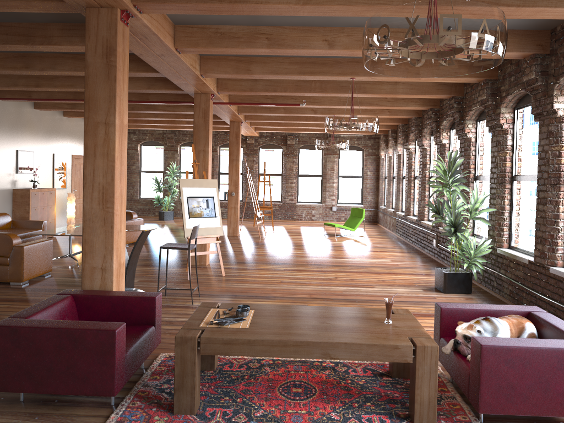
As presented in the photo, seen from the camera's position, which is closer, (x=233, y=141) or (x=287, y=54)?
(x=287, y=54)

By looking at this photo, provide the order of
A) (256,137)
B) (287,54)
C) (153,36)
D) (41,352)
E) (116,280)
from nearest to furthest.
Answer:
(41,352) < (116,280) < (153,36) < (287,54) < (256,137)

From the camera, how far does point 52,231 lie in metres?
8.66

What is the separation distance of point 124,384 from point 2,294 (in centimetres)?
397

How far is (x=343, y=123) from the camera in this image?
692cm

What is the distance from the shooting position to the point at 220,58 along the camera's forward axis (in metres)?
7.19

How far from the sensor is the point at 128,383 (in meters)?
3.78

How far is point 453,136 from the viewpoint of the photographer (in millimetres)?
9781

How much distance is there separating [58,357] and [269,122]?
11.7 m

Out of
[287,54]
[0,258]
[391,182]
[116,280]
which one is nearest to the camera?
[116,280]

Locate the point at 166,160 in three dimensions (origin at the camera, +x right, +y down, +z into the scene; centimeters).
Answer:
(-430, -105, 1809)

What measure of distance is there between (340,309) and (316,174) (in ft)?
46.3

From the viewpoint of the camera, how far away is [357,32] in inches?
223

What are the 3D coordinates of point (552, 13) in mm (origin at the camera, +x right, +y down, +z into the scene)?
(2366, -1537, 4274)

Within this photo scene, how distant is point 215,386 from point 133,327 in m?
0.85

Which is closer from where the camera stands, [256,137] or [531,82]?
[531,82]

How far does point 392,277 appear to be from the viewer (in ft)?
26.7

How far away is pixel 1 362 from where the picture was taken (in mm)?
3243

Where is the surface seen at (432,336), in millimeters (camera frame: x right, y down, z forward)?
(1577, 1548, 5126)

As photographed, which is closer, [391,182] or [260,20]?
[260,20]

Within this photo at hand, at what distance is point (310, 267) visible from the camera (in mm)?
8887

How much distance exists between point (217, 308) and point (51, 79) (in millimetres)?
6695

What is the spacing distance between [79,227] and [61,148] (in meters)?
4.67
